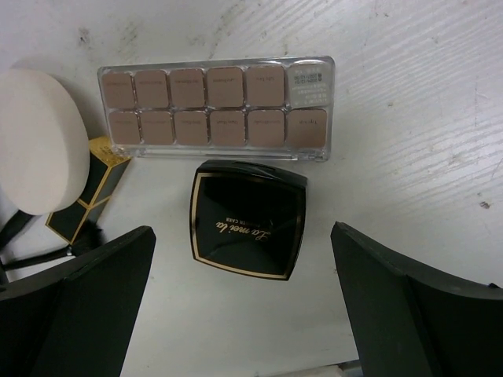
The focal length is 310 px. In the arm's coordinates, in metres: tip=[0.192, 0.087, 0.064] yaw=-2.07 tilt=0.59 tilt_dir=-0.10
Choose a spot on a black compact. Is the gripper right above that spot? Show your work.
Black compact: pixel (247, 206)
Spot straight below the gripper: (255, 211)
Gap right in the picture ≈ -0.004 m
Gap up in the picture ≈ 0.003 m
Picture right, in the arm's axes = (cos(yaw), sin(yaw)) = (cos(-2.07), sin(-2.07)) = (-0.479, -0.878)
Picture up, in the arm's axes = (-sin(yaw), cos(yaw)) = (0.878, -0.479)
Move = gap right * picture right + gap up * picture up = -0.004 * (-0.479, -0.878) + 0.003 * (0.878, -0.479) = (0.005, 0.002) m
Goal = tip + move = (0.192, 0.087) + (0.005, 0.002) = (0.197, 0.089) m
Distance to move = sqrt(0.005^2 + 0.002^2) = 0.005 m
Lined up (within 0.02 m)? 0.005 < 0.02, so yes
